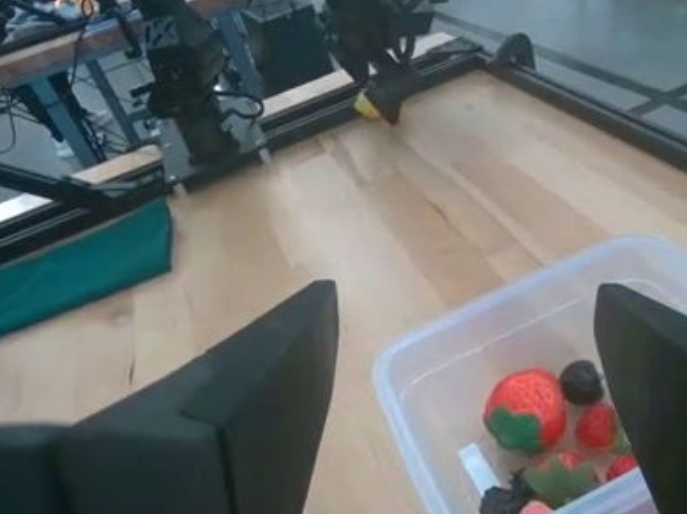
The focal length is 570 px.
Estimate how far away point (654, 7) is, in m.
3.149
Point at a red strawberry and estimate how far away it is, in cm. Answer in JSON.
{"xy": [523, 414], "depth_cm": 30.2}
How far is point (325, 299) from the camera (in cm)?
9.7
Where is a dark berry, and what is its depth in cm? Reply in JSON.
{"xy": [583, 389], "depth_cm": 33.2}
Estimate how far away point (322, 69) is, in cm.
260.9
